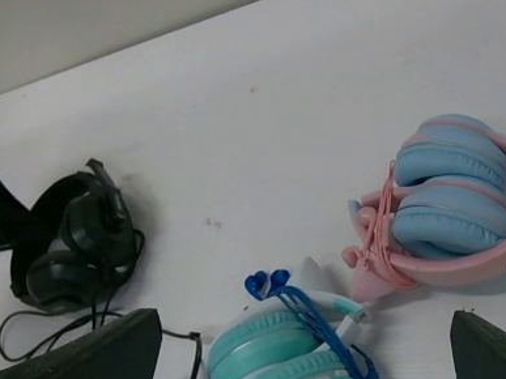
[INFO] the black headphones at (83,211) → the earcup at (63,285) length (inches): 3.0
[INFO] the earcup at (63,285) physical width (inches): 2.8
